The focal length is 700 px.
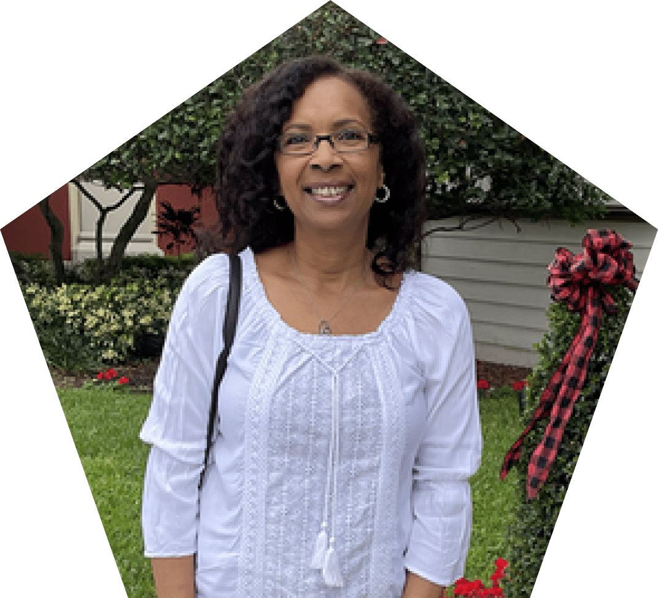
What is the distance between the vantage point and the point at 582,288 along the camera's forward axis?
2871mm

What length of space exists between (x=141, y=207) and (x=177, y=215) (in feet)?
0.52

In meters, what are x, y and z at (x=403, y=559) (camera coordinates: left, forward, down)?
(-0.20, 1.83, 0.68)

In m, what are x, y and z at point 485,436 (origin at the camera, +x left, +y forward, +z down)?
(-0.73, 3.26, 0.64)

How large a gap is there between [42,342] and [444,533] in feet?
6.75

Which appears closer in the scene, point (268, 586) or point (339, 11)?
point (268, 586)

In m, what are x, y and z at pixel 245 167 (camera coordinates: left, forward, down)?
(0.22, 1.87, -0.35)

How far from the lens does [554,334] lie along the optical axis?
2.97m

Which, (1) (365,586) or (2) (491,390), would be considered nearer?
(1) (365,586)

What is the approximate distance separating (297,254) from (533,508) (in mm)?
1832

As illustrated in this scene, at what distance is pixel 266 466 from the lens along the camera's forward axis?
1.69 meters

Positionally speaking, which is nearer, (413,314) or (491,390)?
(413,314)

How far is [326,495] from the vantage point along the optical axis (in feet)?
5.62

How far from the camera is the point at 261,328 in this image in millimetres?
1734

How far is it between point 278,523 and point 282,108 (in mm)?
1039

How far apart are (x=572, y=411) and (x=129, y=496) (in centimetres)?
210

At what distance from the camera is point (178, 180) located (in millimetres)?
3092

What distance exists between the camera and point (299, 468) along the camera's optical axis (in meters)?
1.70

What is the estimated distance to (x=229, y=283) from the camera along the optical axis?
1.75 metres

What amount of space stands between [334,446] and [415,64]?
6.31 feet

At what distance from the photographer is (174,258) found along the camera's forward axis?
3.13 m
